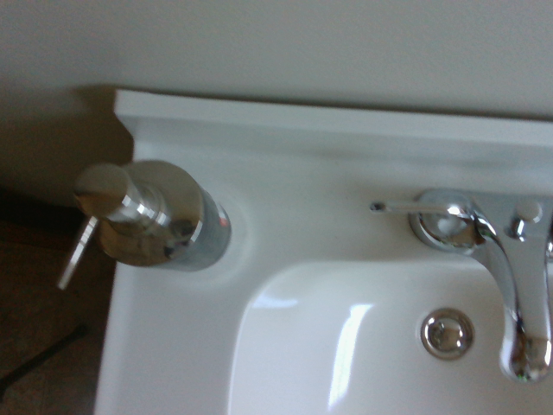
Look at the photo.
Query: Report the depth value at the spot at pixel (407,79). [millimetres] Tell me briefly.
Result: 341 millimeters.
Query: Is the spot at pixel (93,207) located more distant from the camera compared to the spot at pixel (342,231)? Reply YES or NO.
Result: NO
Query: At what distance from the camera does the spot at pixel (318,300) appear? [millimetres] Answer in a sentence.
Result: That's 434 millimeters.
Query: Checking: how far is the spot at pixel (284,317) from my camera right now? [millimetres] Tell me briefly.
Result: Roughly 432 millimeters from the viewpoint.
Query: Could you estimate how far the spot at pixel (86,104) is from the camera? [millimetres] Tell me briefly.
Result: Close to 442 millimeters.
